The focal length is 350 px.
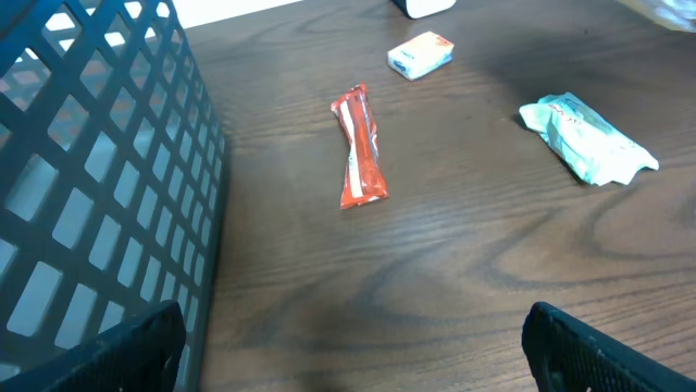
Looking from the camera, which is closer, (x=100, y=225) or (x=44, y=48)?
(x=44, y=48)

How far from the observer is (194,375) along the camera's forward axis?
26.5 cm

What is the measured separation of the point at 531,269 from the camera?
303 millimetres

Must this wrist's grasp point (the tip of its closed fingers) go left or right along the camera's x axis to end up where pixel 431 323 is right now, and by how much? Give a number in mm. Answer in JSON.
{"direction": "right", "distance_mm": 67}

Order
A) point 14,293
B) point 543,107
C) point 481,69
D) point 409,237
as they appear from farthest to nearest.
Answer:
point 481,69 → point 543,107 → point 409,237 → point 14,293

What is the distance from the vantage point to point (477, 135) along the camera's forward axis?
39.6 centimetres

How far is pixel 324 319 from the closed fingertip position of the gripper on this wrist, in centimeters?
21.6

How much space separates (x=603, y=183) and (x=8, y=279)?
0.430m

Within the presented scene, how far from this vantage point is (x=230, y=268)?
13.17 inches

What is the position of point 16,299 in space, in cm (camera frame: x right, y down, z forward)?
(-11.8, 3.7, 12.4)

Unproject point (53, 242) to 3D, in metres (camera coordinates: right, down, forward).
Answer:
(-0.121, 0.019, 0.142)

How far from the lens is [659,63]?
16.92 inches

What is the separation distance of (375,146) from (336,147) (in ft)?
0.148

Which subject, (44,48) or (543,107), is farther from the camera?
(543,107)

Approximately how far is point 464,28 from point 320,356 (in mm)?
482

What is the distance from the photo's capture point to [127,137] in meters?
0.196

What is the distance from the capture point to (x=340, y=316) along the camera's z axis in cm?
29.9

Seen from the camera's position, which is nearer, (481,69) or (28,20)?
(28,20)

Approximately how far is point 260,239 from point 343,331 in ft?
0.403

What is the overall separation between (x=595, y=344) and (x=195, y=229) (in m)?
0.273

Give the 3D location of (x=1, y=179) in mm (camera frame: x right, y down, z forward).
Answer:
(-123, -6, 123)

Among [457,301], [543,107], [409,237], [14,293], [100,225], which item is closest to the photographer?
[14,293]

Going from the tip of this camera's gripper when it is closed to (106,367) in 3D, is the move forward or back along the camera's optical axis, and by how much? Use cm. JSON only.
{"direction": "back", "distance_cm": 2.8}

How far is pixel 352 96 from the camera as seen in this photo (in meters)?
0.427

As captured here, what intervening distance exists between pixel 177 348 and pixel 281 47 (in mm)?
526

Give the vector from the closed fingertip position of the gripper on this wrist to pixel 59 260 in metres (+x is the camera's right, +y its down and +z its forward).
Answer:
(-0.119, -0.007, 0.049)

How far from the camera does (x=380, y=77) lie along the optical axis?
473 mm
